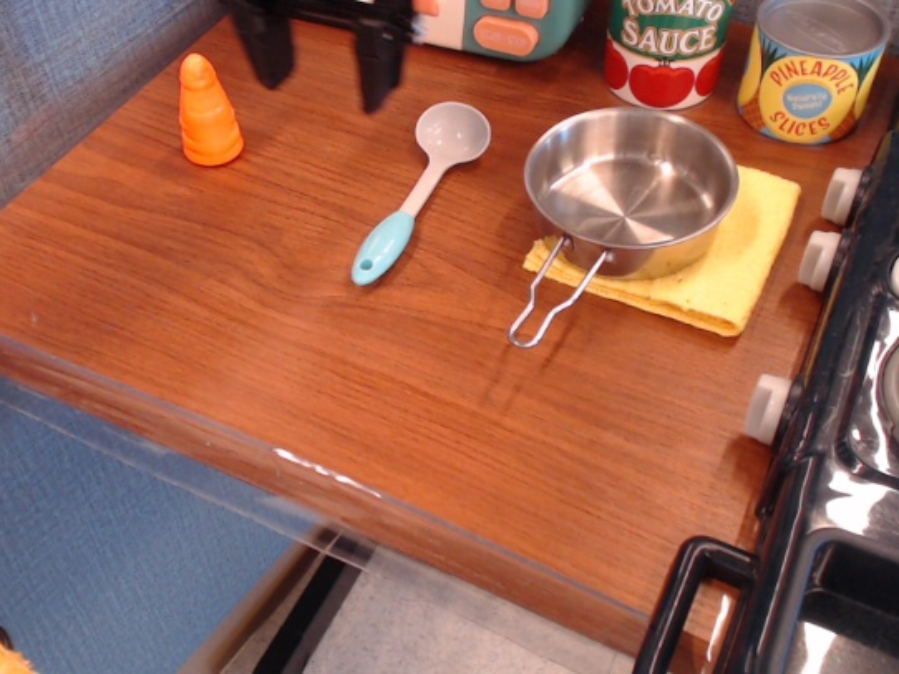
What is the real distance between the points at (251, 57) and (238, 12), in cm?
2.3
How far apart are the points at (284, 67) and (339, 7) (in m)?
0.06
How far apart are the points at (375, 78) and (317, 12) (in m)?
0.04
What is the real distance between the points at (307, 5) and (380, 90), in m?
0.05
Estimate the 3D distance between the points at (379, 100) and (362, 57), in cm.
2.3
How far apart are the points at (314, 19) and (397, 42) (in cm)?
4.1
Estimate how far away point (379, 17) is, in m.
0.43
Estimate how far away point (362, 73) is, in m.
0.45
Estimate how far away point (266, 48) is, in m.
0.47
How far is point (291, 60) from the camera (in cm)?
49.3
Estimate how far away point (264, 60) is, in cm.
47.2
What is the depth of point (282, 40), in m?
0.48
